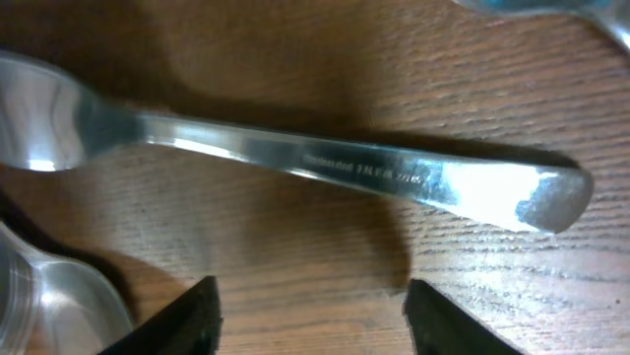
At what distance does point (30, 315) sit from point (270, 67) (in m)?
0.13

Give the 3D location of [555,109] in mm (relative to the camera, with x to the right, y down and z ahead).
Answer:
(61, -17, 79)

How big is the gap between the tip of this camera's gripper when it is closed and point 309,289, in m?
0.01

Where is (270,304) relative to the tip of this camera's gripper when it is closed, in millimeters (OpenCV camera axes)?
(-14, 9, 14)

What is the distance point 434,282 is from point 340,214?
0.124 feet

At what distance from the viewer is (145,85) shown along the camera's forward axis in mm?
86

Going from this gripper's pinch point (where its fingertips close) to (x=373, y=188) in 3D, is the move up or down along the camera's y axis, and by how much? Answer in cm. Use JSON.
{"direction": "up", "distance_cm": 3.1}

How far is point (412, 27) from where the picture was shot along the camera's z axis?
2.98 inches

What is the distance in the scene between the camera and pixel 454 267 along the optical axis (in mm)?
97

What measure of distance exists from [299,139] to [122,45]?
53mm

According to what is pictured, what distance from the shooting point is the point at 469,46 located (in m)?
0.08

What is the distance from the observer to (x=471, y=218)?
0.296 ft

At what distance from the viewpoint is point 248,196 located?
0.10 metres

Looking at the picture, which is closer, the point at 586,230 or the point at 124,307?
the point at 586,230

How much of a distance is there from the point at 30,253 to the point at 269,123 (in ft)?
0.31

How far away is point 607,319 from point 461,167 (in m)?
0.07

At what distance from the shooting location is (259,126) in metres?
0.09

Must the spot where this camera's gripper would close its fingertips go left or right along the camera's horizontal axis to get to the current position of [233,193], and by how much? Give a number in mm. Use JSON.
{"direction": "left", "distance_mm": 23}

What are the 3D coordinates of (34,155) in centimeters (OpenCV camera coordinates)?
(-7.9, -0.6, 9.0)

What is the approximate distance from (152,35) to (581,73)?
0.350 ft

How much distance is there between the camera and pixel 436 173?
85 mm

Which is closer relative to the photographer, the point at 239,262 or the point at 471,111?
the point at 471,111

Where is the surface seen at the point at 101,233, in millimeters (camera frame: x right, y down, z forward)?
(-70, 19, 105)

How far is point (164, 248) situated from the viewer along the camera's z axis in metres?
0.10
